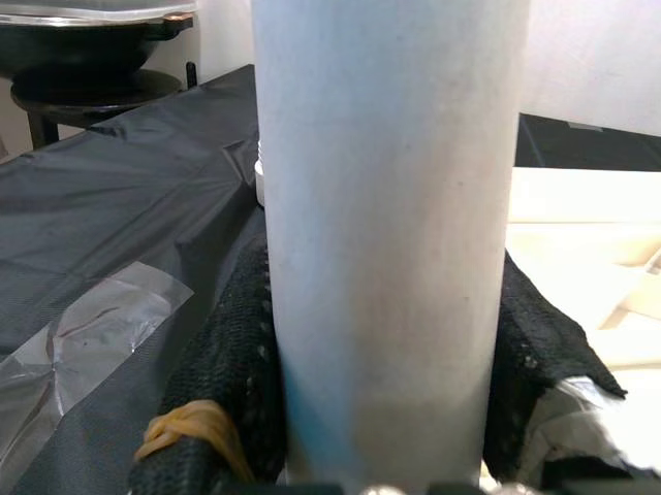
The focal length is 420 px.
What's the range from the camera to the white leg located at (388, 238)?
2.0in.

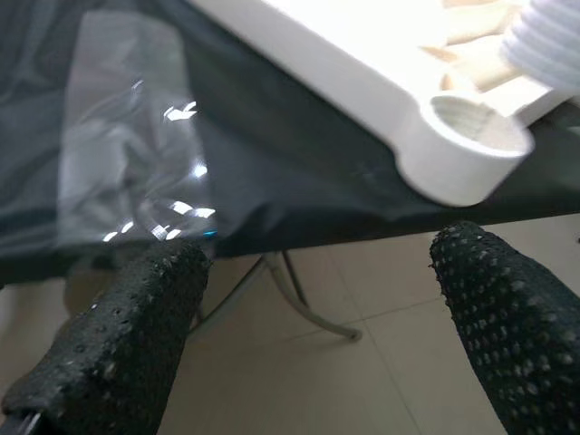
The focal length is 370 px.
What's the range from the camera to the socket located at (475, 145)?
7.7in.

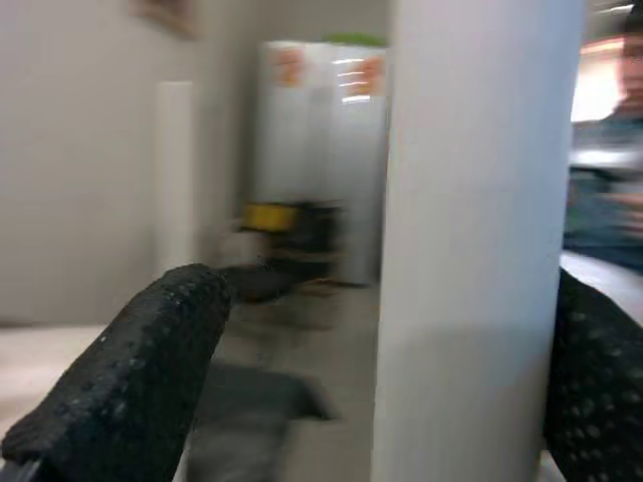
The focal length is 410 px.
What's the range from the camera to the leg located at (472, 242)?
2.6in.

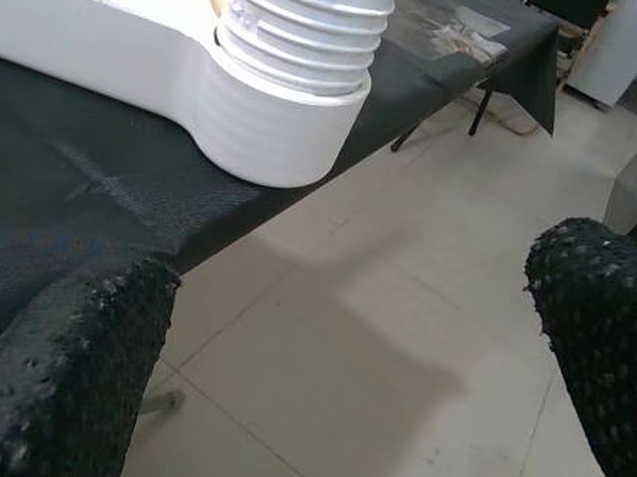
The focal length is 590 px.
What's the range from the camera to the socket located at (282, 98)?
7.8in.

